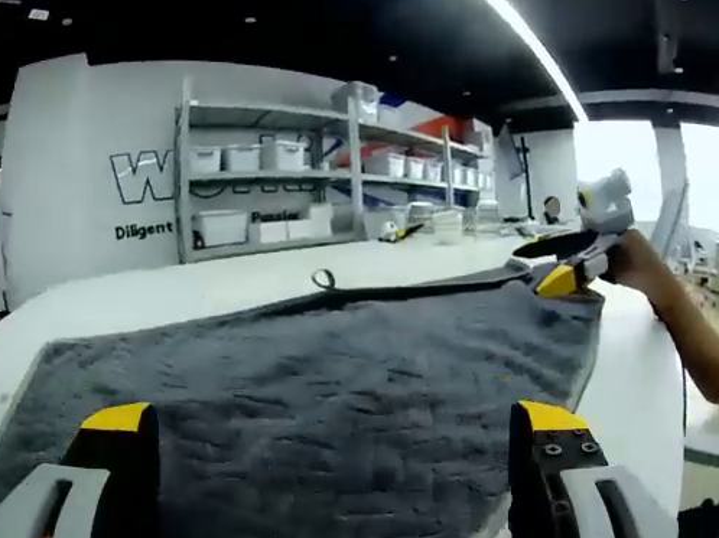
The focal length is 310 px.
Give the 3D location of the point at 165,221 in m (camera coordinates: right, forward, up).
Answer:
(-1.665, 2.237, 0.423)

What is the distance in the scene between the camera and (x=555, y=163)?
189.48 inches

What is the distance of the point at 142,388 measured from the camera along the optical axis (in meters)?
0.173

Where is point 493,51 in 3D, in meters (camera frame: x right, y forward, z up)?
(1.608, 2.617, 2.496)

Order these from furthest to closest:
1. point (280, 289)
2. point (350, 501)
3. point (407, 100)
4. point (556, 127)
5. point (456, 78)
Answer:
point (556, 127), point (407, 100), point (456, 78), point (280, 289), point (350, 501)

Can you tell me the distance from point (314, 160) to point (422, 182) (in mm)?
1235

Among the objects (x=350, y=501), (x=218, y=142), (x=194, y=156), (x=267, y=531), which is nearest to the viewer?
(x=267, y=531)

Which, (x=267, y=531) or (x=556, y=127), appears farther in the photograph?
(x=556, y=127)

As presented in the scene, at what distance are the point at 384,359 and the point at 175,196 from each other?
8.828ft

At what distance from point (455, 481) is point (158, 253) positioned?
2.771 metres

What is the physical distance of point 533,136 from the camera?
5076mm

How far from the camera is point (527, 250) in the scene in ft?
1.356

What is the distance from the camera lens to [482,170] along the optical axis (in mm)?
4671

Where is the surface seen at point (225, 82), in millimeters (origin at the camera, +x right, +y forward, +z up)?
(-1264, 2388, 1847)

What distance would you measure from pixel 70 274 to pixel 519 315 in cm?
288.0

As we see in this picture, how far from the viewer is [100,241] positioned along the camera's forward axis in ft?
6.087

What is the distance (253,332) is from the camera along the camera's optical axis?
0.993 feet

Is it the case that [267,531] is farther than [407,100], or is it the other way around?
[407,100]

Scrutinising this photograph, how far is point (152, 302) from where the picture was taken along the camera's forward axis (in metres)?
0.446

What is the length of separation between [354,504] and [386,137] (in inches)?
144.60

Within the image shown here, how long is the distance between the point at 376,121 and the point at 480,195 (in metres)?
2.512

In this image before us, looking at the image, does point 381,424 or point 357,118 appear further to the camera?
point 357,118

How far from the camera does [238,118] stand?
2.300 metres
